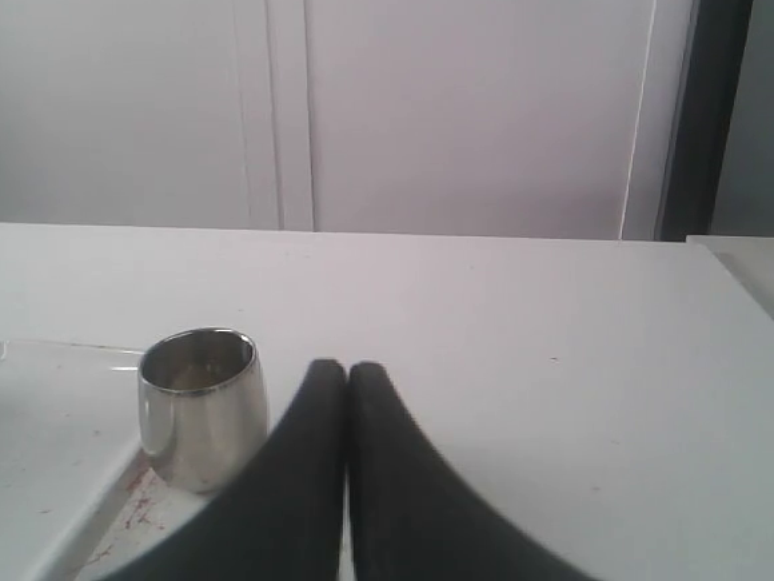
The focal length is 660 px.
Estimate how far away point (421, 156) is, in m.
1.054
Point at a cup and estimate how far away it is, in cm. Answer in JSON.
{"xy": [203, 400], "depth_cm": 35.7}
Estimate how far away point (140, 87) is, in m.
1.098
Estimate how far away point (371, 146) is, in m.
1.060
